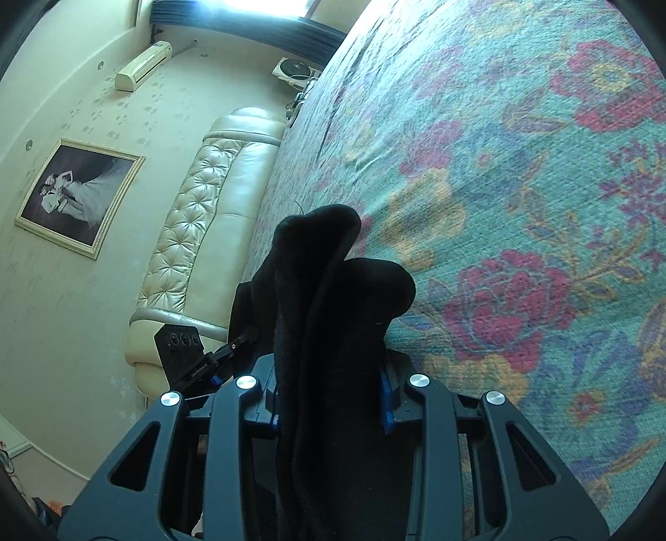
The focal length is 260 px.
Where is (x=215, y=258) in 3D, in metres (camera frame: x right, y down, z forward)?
(-0.627, -0.057, 1.283)

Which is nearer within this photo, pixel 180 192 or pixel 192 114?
pixel 180 192

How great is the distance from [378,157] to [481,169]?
12.4 centimetres

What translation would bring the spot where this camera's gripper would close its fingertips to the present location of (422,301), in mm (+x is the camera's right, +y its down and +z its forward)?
(53, -17, 19)

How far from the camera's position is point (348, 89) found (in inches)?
16.51

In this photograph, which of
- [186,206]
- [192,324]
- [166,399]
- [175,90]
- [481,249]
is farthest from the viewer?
[175,90]

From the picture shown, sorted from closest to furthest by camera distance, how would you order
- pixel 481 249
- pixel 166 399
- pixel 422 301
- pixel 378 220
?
pixel 166 399
pixel 481 249
pixel 422 301
pixel 378 220

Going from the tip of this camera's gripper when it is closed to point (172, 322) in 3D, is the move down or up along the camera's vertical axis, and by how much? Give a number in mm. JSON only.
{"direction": "down", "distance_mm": 227}

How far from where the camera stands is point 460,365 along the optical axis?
0.363 ft

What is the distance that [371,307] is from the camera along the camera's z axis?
0.10 meters

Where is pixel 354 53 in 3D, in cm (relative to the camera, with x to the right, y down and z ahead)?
(5.6, -54.0, 47.8)

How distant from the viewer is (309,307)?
0.319 feet

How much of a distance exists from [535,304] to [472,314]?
0.04m

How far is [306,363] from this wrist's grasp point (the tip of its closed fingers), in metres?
0.04

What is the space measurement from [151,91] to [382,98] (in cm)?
274.8

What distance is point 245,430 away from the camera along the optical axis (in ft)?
0.20

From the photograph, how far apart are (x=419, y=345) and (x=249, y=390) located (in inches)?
4.02

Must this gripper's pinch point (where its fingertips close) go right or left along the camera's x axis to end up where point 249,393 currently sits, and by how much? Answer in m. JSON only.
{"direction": "left", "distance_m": 0.028}

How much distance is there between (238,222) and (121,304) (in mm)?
916

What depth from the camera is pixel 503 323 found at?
9.5 centimetres

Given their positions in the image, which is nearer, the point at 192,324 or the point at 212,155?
the point at 192,324

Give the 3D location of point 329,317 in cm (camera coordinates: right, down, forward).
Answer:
(-0.1, 2.0, 10.3)

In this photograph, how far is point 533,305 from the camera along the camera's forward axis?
0.08 m

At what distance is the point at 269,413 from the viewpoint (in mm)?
70

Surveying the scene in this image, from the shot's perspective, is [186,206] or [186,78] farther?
[186,78]

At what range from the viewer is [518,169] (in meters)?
0.10

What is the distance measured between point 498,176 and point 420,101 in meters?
0.12
